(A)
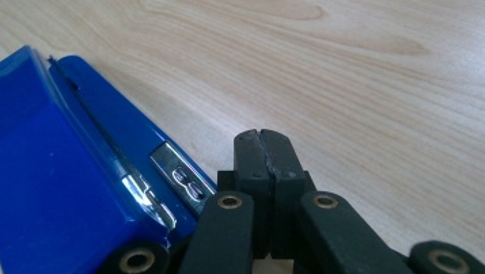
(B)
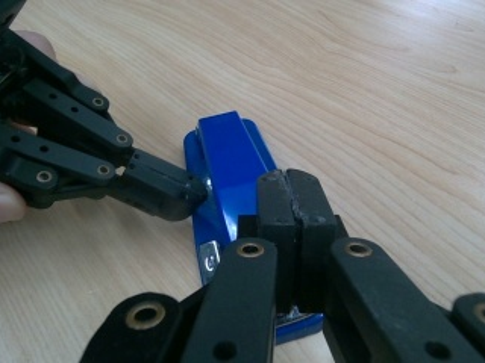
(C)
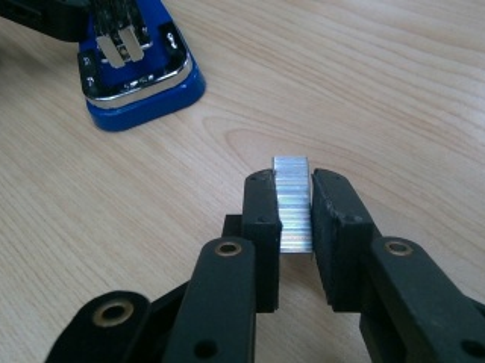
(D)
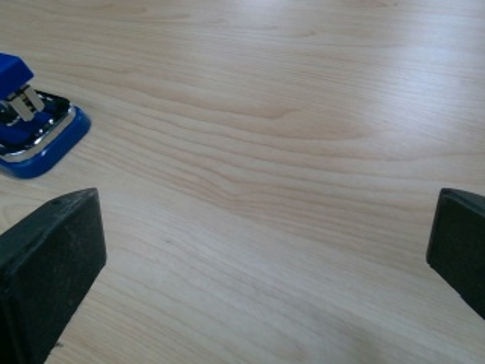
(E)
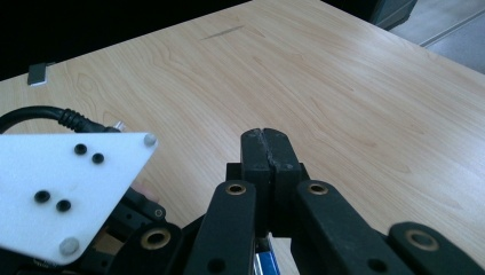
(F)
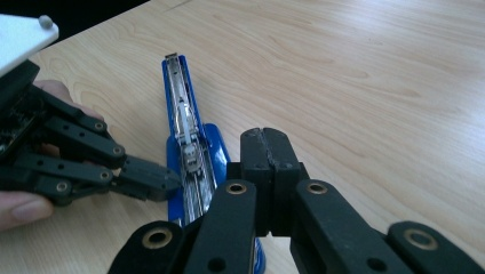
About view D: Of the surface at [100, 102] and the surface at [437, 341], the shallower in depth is the surface at [437, 341].
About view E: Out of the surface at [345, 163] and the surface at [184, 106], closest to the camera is the surface at [345, 163].
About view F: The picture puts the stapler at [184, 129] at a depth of 0.200 m.
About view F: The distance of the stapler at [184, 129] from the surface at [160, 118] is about 0.071 m.
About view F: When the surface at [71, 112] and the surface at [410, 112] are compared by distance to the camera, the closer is the surface at [71, 112].
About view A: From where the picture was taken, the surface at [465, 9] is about 0.139 m away.
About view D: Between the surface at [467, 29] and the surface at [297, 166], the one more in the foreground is the surface at [297, 166].
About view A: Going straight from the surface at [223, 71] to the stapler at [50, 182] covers 0.090 m.
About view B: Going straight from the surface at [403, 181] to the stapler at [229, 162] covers 0.104 m.
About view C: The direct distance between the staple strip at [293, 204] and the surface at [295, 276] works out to 0.032 m.
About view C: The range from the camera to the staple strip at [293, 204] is 0.094 m.
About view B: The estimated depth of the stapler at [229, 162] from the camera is 0.167 m.
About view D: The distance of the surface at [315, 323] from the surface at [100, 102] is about 0.201 m.
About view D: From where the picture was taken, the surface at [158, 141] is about 0.203 m away.
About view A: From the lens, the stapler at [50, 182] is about 0.075 m away.
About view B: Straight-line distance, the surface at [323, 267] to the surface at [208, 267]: 0.087 m.
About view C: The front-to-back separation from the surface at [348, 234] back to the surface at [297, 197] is 0.023 m.
